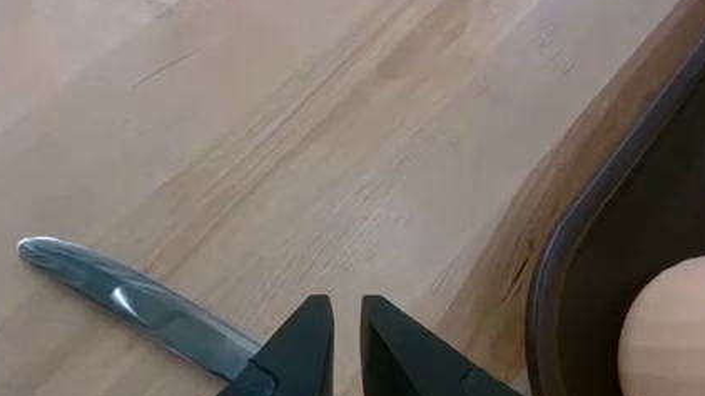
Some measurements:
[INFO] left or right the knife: left
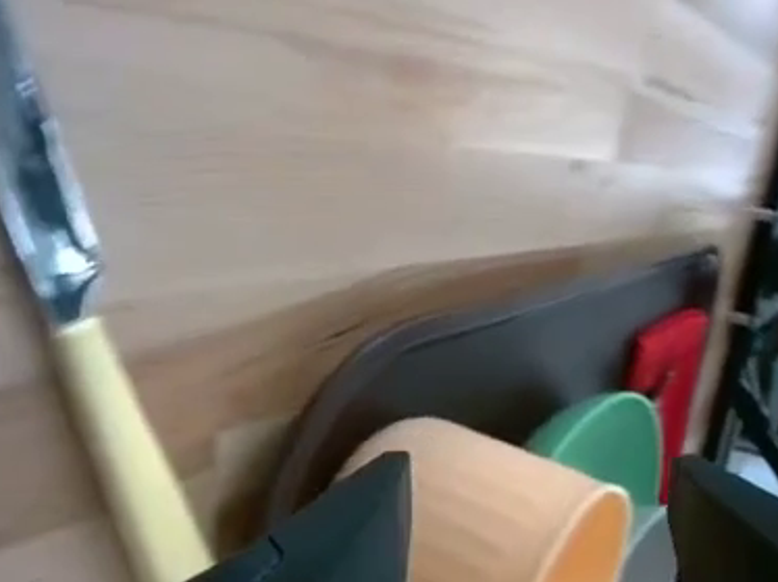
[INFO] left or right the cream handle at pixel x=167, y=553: left
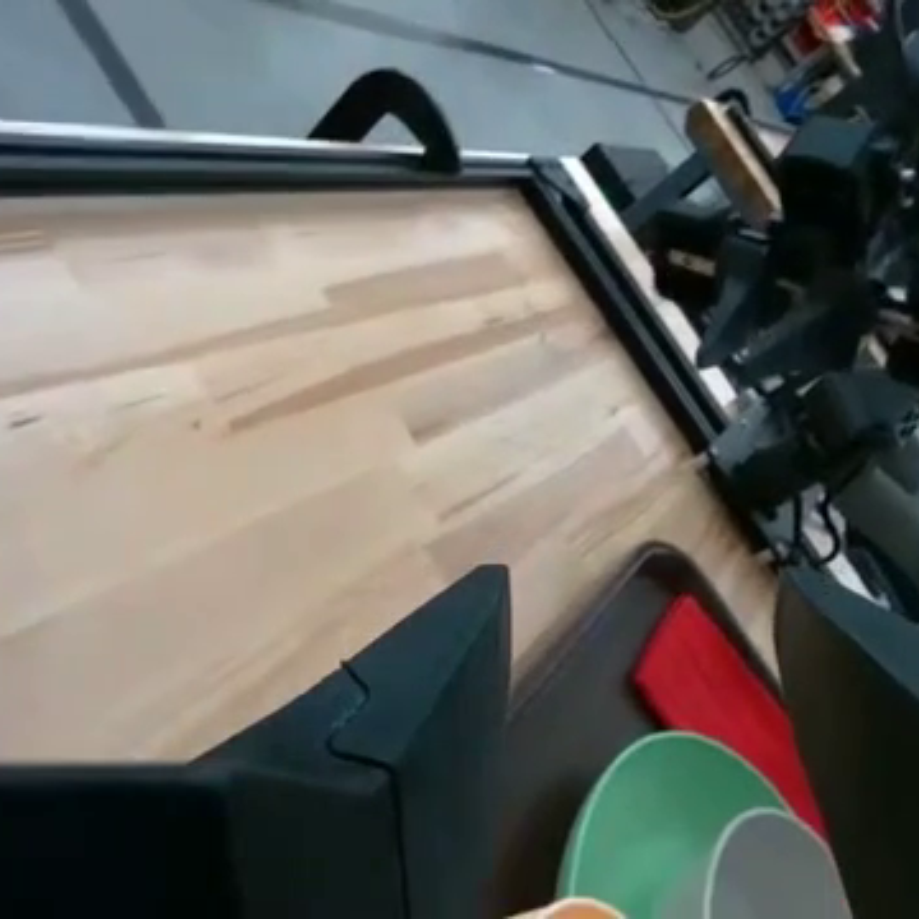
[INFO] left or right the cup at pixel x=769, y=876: right
